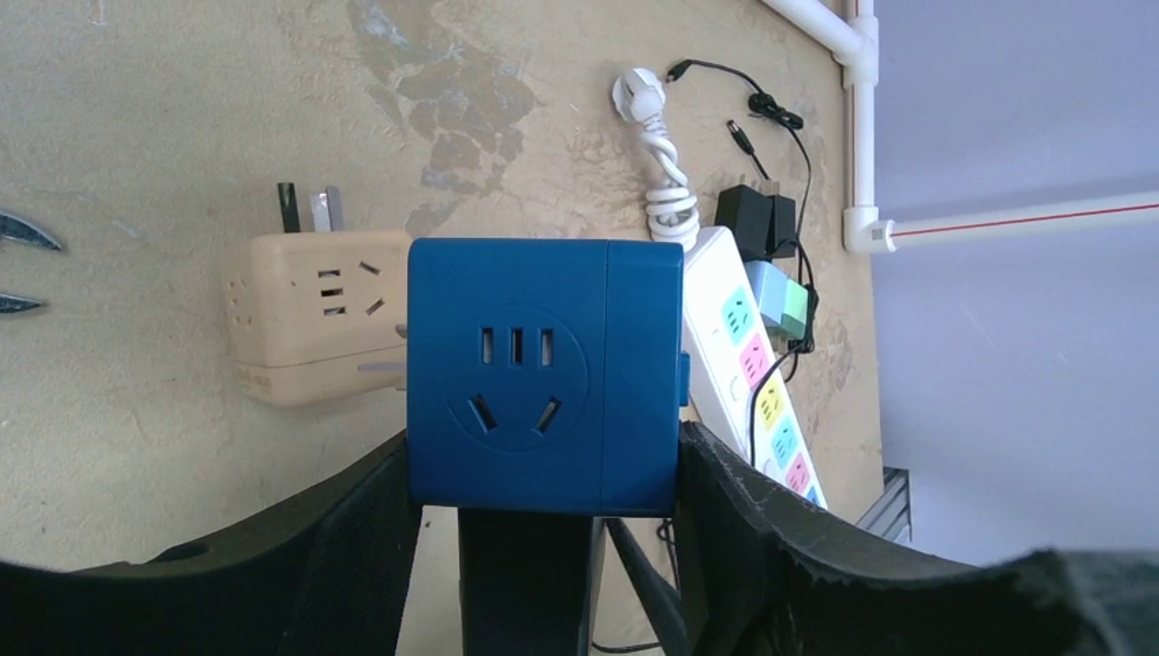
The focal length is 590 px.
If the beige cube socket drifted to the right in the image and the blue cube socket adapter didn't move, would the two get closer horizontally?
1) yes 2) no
1
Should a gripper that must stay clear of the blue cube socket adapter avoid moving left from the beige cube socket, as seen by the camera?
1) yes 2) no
2
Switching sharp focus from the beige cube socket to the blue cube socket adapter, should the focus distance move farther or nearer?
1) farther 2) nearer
2
